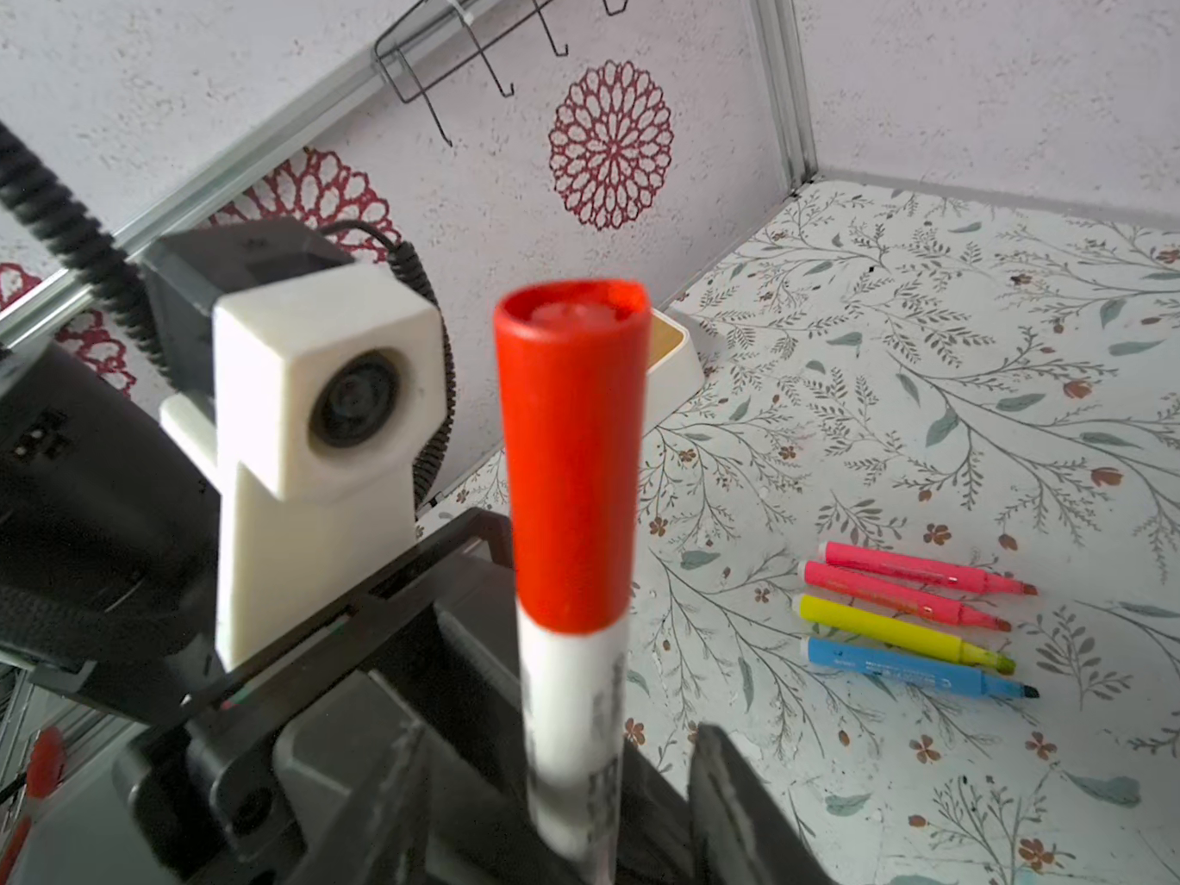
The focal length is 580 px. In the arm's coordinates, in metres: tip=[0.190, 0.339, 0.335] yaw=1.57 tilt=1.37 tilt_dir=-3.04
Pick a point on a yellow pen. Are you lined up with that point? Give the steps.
Yellow pen: at (902, 633)
Spot straight below the gripper: (552, 757)
Error right in the image: about 0.091 m
Error up in the image: about 0.157 m
Image right, in the arm's axes = (cos(yaw), sin(yaw)) = (cos(1.57), sin(1.57)) = (0.001, 1.000)
Image up, in the arm's axes = (-sin(yaw), cos(yaw)) = (-1.000, 0.001)
Move = error right * image right + error up * image up = 0.091 * (0.001, 1.000) + 0.157 * (-1.000, 0.001) = (-0.157, 0.091) m
New position = tip + move = (0.190, 0.339) + (-0.157, 0.091) = (0.033, 0.430) m
Length of the move = sqrt((-0.157)^2 + 0.091^2) = 0.181 m
Lined up (within 0.02 m)? 0.181 >= 0.02, so no
